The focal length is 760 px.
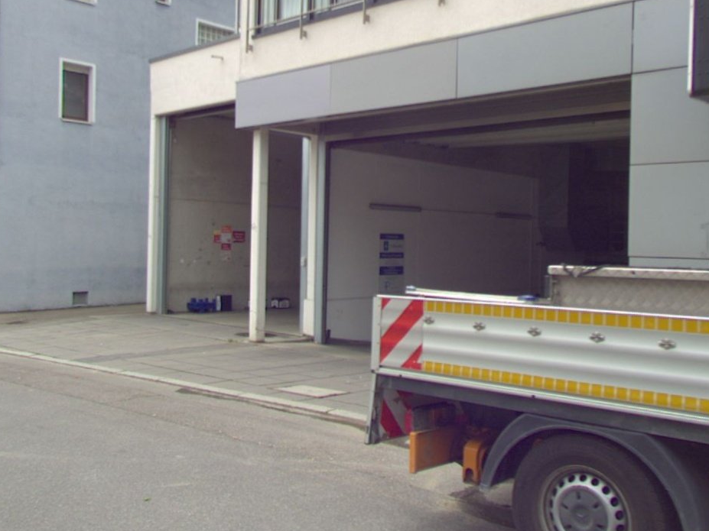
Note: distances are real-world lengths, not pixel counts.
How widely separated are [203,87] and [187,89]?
0.62m

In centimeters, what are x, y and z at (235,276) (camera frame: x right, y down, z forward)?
(-302, 26, 1929)

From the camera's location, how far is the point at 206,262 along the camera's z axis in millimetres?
18682

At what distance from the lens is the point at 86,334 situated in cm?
1419

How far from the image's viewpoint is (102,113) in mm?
19819

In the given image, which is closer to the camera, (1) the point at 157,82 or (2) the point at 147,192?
(1) the point at 157,82

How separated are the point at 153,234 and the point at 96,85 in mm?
4877

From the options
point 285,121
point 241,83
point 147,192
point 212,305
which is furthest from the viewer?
point 147,192

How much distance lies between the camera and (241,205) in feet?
63.5

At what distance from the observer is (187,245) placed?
18243mm

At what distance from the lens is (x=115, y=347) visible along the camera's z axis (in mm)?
12457

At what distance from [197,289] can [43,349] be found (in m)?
6.57

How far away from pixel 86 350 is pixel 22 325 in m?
5.43

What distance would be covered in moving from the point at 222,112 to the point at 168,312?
4772 mm

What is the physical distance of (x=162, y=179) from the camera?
1760 centimetres

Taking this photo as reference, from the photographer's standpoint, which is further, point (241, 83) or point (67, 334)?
point (241, 83)

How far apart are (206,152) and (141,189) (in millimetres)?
3221

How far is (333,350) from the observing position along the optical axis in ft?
42.7

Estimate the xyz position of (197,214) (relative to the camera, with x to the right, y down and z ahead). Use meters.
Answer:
(-3.82, -1.22, 18.41)

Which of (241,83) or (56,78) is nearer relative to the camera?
(241,83)

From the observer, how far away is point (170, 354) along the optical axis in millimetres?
11683

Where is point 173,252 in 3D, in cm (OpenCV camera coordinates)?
(-430, -29, 1794)

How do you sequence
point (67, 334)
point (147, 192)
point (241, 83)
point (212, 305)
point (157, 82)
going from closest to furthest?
point (67, 334) → point (241, 83) → point (157, 82) → point (212, 305) → point (147, 192)
